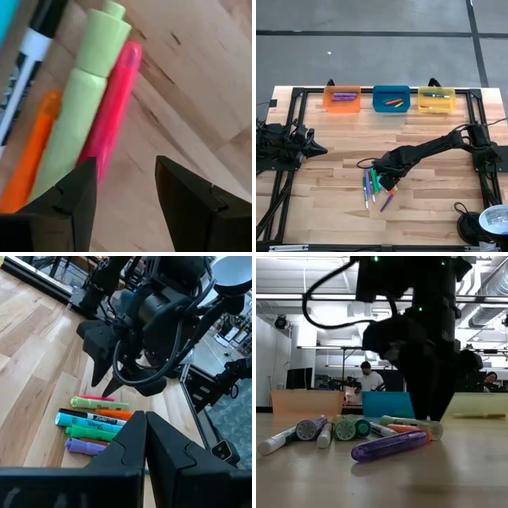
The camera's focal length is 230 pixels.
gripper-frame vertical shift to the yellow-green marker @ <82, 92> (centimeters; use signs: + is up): 3
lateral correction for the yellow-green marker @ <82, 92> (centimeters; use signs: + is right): -2
